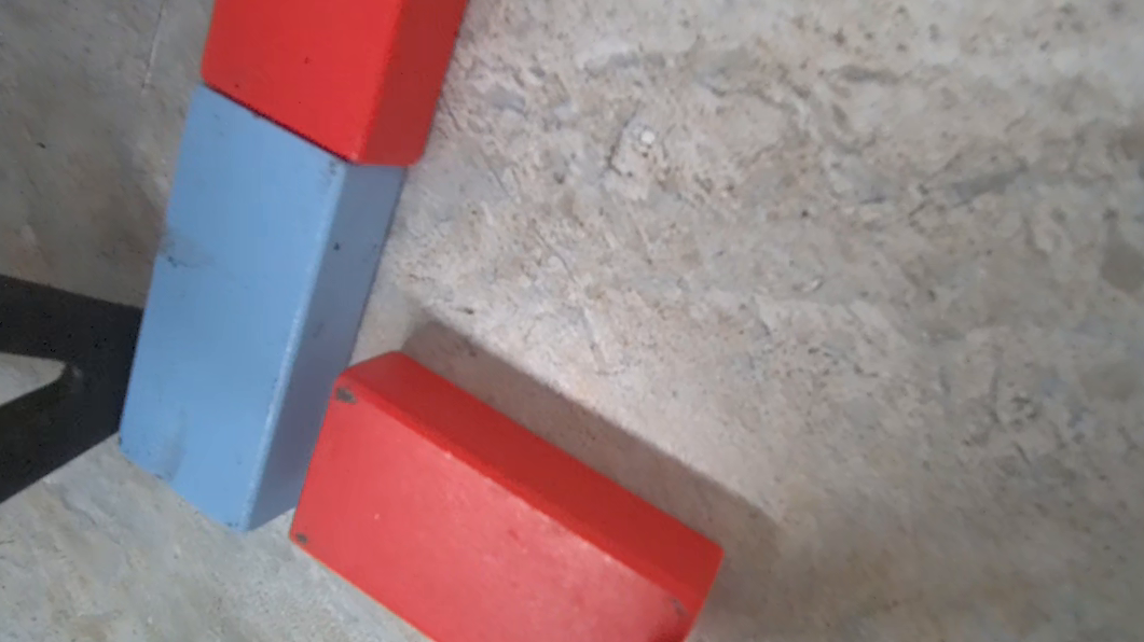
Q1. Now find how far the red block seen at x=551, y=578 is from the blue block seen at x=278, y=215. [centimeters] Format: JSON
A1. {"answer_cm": 6.2}

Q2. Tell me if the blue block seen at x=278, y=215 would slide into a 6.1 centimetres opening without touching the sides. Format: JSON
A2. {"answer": true}

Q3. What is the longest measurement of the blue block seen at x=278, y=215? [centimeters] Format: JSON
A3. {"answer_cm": 6.0}

